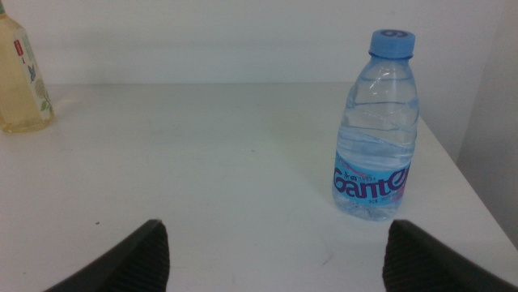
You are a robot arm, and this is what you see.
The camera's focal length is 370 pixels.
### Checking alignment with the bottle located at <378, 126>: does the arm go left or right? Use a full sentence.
The bottle located at <378, 126> is positioned to the gripper's right.

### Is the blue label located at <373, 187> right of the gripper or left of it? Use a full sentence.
Aligning the TCP with the blue label located at <373, 187> requires a shift to the right.

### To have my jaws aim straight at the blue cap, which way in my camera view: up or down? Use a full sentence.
For pointing at the blue cap, the required shift in the wrist image is up.

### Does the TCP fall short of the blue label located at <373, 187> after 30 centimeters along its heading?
Nope

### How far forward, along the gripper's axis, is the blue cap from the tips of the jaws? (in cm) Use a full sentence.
Along the tool axis, the blue cap sits beyond the tool tip by 17.1 centimeters.

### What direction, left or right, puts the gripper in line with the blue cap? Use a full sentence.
To line up with the blue cap, the gripper must shift right.

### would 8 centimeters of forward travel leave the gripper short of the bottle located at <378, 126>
Yep

